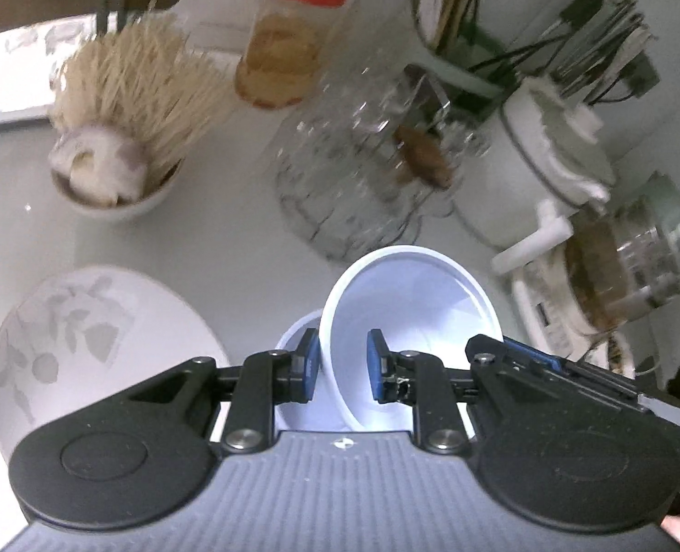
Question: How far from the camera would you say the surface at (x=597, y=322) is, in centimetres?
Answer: ~37.3cm

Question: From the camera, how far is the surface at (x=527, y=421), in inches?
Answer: ~2.4in

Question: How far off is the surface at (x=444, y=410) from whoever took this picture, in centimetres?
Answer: ~7.3cm

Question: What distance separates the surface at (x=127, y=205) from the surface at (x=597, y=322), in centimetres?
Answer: ~54.0cm

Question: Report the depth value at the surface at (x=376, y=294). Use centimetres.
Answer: ~19.9cm

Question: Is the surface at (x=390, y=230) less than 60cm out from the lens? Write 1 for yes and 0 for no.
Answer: 1

